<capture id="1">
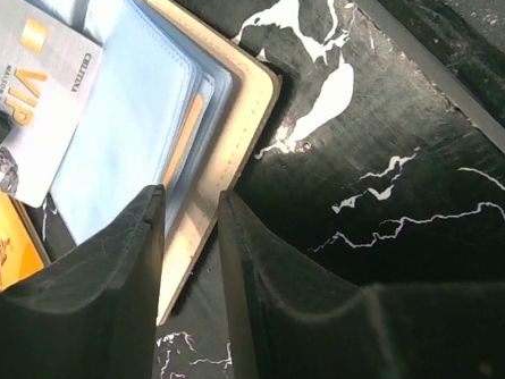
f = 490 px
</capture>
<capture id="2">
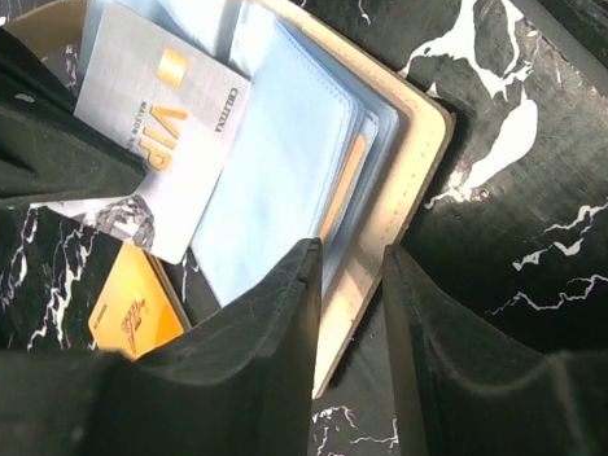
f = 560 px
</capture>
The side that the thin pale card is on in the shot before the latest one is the left.
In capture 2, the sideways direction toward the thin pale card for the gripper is left.
